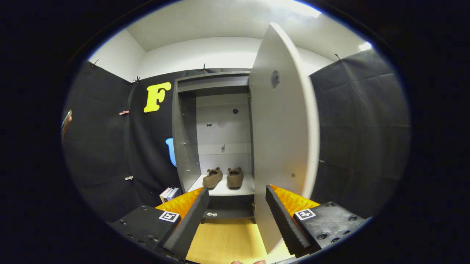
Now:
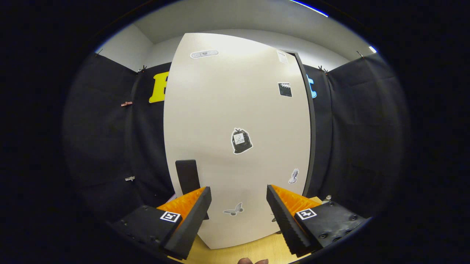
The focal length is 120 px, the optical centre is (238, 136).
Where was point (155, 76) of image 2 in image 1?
[148, 88]
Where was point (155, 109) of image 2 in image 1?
[149, 118]
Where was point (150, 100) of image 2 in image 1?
[145, 110]
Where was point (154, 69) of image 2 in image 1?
[147, 80]
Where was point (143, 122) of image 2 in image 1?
[139, 129]
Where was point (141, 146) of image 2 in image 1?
[139, 149]
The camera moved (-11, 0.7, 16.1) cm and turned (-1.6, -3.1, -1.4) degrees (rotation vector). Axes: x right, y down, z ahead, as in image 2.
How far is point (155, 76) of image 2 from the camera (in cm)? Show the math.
In image 1: (148, 88)
Lens distortion: too large to triangulate
Estimated depth ~ 77.3 cm
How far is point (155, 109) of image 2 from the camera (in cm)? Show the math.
In image 1: (149, 118)
Lens distortion: too large to triangulate
Estimated depth ~ 78.9 cm
